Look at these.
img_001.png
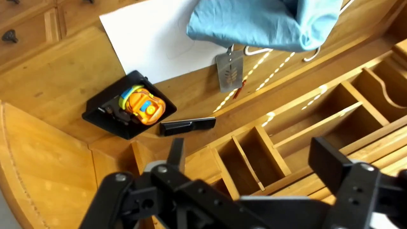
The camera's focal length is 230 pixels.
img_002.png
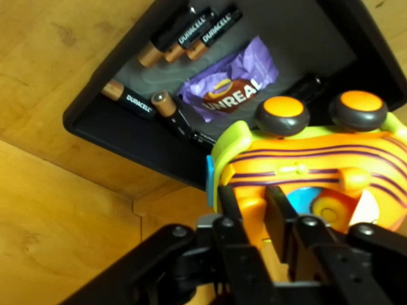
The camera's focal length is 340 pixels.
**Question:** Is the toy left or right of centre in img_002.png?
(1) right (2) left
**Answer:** 1

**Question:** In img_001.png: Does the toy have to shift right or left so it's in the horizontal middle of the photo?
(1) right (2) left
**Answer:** 1

